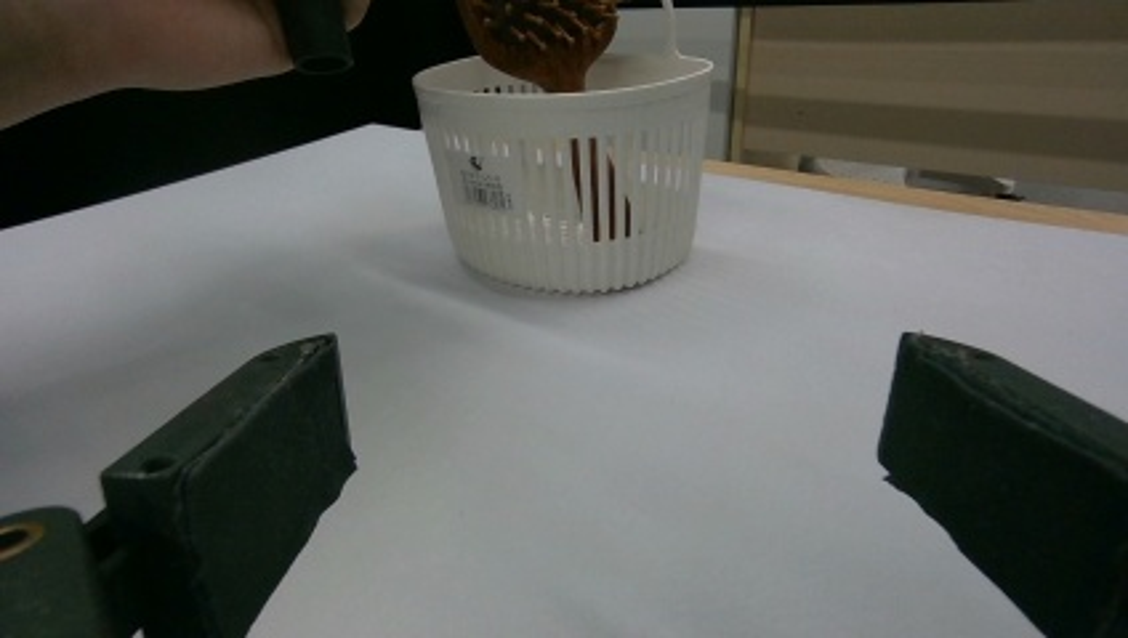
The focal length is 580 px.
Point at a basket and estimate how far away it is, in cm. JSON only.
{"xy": [565, 166], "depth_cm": 26.2}
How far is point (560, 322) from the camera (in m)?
0.281
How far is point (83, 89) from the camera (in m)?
0.224
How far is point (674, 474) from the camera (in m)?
0.195
